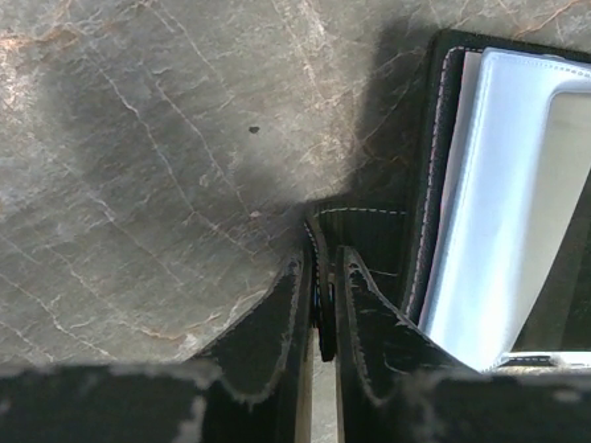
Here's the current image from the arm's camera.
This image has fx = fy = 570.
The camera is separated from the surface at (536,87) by 5 in.
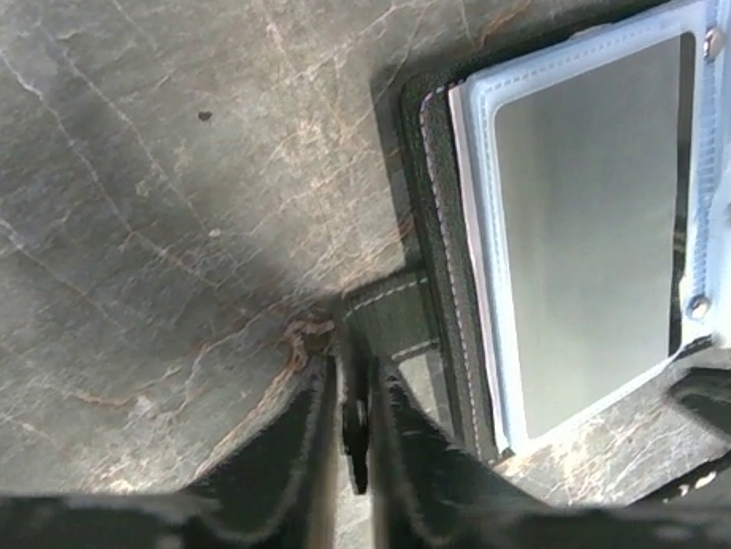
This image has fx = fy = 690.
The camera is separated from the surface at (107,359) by 5 in.
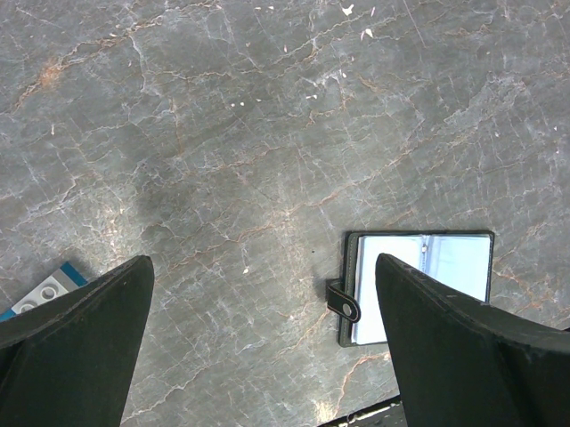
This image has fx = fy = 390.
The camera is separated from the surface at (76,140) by 10 in.
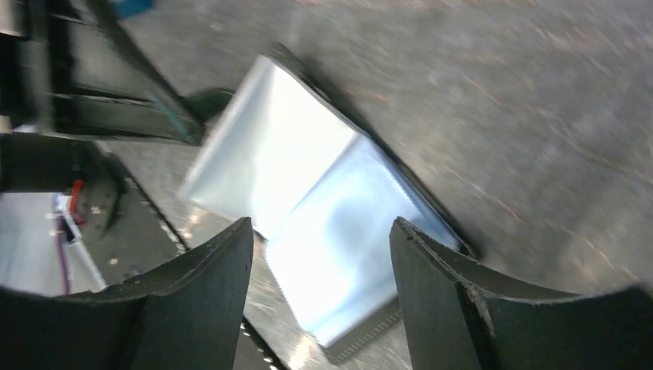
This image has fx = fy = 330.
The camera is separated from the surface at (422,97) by 6 in.
